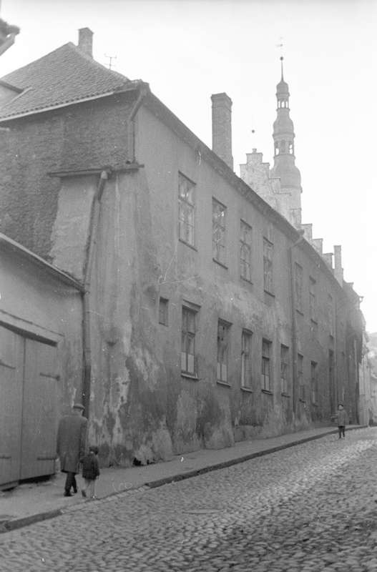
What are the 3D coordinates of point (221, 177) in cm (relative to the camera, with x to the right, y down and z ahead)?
(88, -288, 2138)

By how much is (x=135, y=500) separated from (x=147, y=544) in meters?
3.32

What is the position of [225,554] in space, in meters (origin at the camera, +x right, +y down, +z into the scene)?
(0.33, 2.38, 7.13)

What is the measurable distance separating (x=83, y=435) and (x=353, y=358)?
31244mm

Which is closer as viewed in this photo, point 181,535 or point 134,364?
point 181,535

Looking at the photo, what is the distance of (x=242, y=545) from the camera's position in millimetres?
7473

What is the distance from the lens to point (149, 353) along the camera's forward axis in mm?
16141

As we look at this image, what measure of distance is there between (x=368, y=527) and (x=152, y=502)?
12.0 ft

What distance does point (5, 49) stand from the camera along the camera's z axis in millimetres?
9422

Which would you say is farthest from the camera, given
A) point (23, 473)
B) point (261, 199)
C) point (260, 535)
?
point (261, 199)

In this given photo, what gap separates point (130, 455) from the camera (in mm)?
15125

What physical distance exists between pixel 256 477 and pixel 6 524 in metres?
5.78

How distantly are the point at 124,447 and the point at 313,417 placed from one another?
1606cm

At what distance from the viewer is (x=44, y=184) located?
16.6 metres

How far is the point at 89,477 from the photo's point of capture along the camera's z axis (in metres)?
11.0

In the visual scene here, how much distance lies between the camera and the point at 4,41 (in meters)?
9.20

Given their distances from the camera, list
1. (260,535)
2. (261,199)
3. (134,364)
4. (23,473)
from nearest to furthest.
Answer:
(260,535) < (23,473) < (134,364) < (261,199)

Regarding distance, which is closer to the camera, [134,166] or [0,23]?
[0,23]

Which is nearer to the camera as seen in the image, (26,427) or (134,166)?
(26,427)

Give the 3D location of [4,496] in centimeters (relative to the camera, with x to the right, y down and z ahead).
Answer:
(-257, 295, 1124)

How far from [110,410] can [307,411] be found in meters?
15.0

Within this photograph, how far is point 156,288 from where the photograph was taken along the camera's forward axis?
55.1 feet

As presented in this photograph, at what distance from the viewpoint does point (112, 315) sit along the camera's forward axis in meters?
15.7
